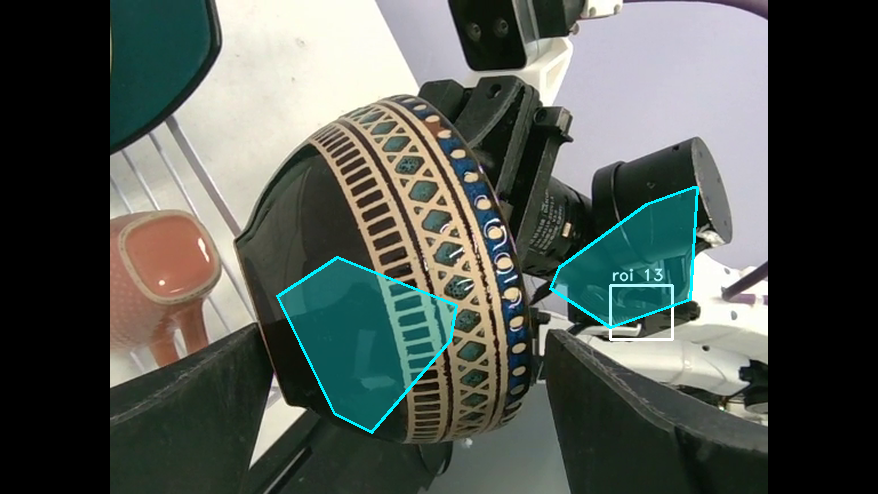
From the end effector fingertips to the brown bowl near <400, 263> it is 42 mm.
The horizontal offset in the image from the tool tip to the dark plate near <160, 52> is 137 mm to the left.
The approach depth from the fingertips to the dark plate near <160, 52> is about 175 mm.
